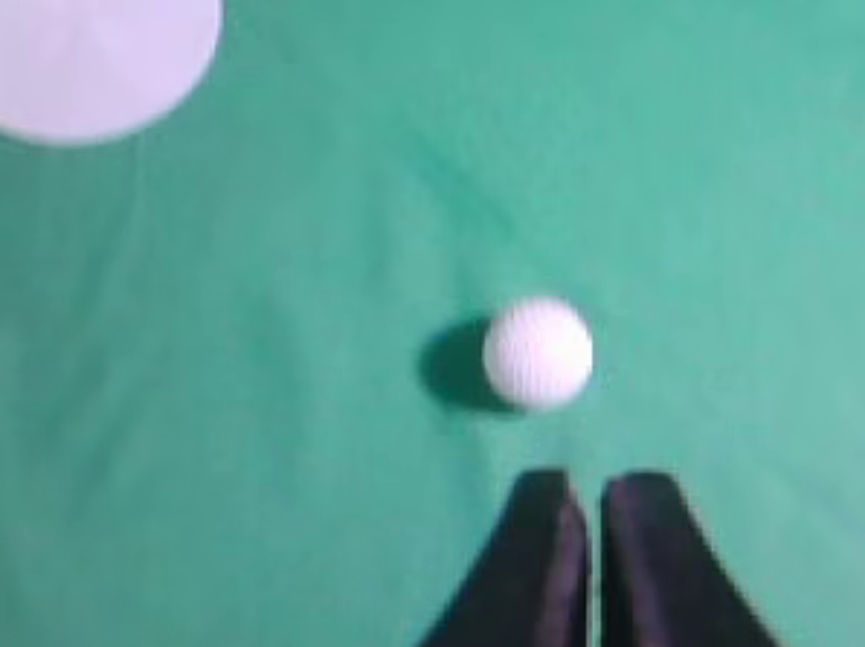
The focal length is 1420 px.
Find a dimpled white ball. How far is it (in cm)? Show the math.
Location: (538, 346)
Edges: (527, 299), (548, 407)
Size in the image = sqrt((548 - 527)^2 + (407 - 299)^2) = 110 px
Real size: about 4.0 cm
Depth = focal length * real size / size in the image = 1420 * 4.0 / 110 = 51.6 cm
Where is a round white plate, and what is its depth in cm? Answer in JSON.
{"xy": [79, 13], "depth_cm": 63.0}
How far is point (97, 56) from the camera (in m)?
0.62
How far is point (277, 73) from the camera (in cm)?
62.7
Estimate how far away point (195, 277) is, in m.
0.58
